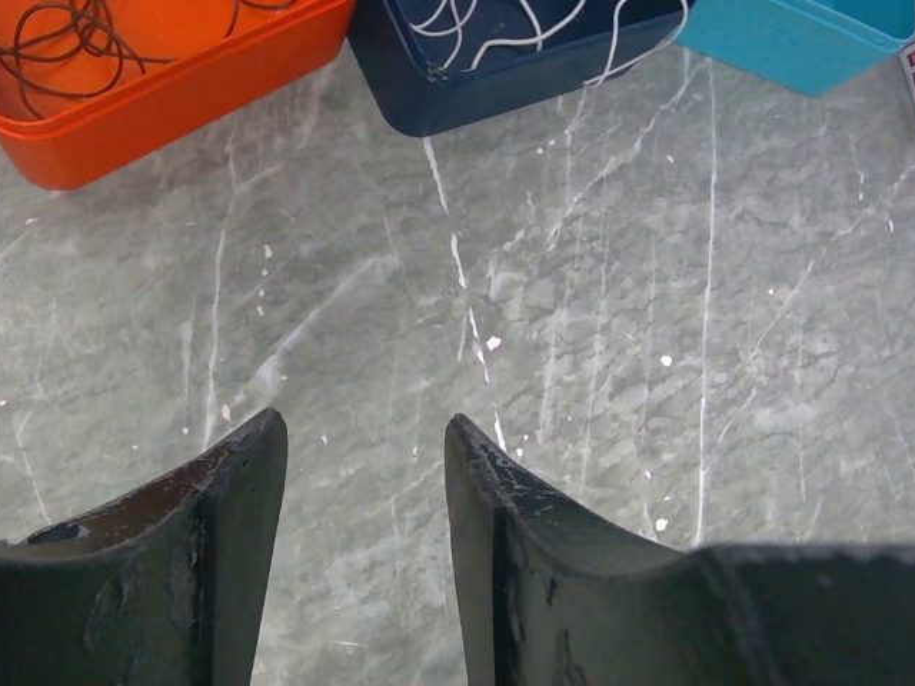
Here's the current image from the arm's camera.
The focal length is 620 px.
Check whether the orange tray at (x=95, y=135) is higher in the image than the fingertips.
Yes.
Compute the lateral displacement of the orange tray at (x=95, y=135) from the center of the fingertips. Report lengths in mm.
Something like 121 mm to the left.
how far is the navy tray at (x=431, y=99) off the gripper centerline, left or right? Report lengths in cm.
Roughly 2.4 cm to the right for the navy tray at (x=431, y=99).
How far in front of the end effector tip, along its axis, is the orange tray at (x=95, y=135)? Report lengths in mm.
152 mm forward.
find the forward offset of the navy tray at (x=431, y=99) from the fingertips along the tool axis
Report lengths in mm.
208 mm from the fingertips.
